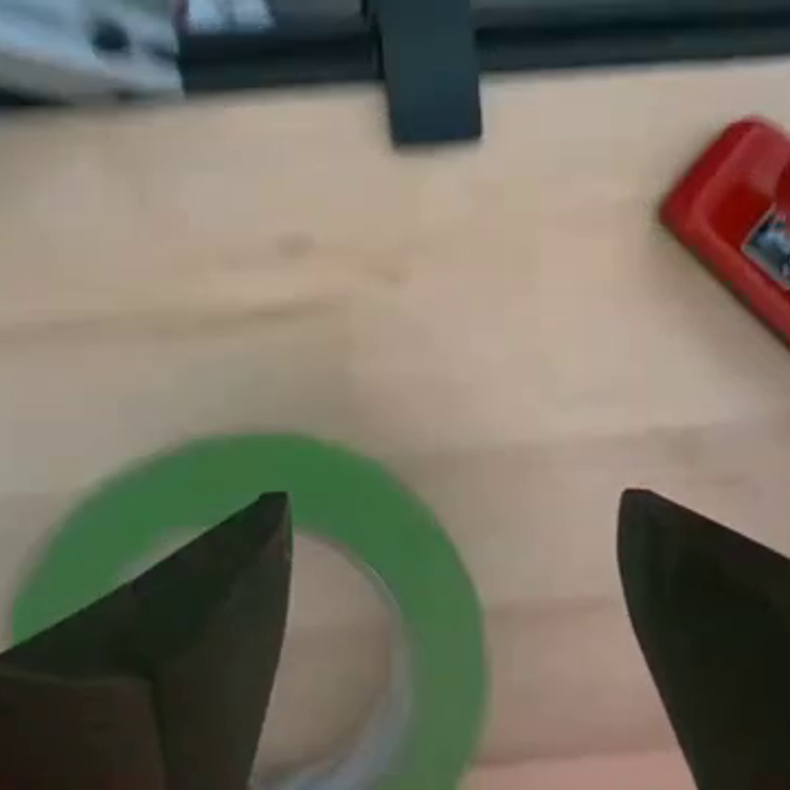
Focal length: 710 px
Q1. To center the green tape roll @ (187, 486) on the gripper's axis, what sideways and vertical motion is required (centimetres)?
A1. 6.1 left and 2.6 down

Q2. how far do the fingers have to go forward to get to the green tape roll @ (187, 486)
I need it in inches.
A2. 2.4

